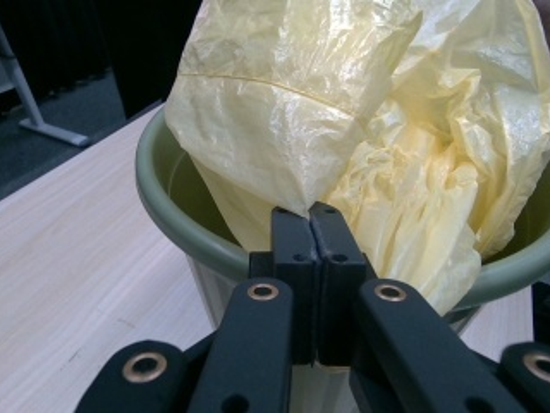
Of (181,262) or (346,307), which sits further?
(181,262)

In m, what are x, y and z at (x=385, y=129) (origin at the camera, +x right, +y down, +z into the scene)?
(0.039, -0.027, 0.133)

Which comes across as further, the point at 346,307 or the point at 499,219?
the point at 499,219

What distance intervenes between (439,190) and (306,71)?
0.188 ft

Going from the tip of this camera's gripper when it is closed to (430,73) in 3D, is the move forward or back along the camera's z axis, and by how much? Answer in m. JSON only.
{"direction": "forward", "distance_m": 0.024}

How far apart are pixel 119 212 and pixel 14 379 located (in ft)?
0.682

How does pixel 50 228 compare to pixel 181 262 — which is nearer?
pixel 181 262

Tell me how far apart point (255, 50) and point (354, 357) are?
0.092 meters

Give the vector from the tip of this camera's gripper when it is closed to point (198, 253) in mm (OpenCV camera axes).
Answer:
(-35, 9, 15)

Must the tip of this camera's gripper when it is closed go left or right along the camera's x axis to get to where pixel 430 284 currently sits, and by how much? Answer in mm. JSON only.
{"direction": "right", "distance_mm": 34}

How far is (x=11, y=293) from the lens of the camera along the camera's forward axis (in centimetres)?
36.0

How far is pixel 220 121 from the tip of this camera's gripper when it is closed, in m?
0.042

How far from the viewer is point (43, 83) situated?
2.365 metres

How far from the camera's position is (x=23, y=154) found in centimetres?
186.5

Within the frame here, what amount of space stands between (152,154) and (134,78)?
5.778 ft

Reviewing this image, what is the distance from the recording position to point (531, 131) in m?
0.130

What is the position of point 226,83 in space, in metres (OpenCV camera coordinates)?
(-0.016, -0.039, 0.118)

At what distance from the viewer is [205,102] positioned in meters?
0.119

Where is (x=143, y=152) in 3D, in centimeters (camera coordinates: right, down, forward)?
(-6.6, -2.7, 18.6)

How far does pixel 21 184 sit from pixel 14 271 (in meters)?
1.554

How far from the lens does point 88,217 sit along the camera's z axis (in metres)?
0.447

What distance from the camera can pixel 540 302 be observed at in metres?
0.466

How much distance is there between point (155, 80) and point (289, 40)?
6.251 ft

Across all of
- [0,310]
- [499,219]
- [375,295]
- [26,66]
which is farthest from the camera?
[26,66]

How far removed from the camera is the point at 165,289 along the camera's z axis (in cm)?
36.3

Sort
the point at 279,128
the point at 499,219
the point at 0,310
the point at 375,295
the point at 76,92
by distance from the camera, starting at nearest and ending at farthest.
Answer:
the point at 375,295
the point at 279,128
the point at 499,219
the point at 0,310
the point at 76,92

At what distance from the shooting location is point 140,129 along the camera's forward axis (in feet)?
2.019
